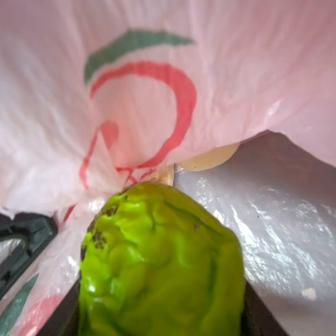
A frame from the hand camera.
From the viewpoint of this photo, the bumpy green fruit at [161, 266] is 7.0 centimeters away.
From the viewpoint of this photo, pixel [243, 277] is 7.9 centimeters away.
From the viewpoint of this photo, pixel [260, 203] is 19.6 centimeters away.
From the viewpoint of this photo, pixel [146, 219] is 7.6 centimeters away.
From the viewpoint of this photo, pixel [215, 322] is 6.8 centimeters away.
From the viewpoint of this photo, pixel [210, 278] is 7.2 centimeters away.
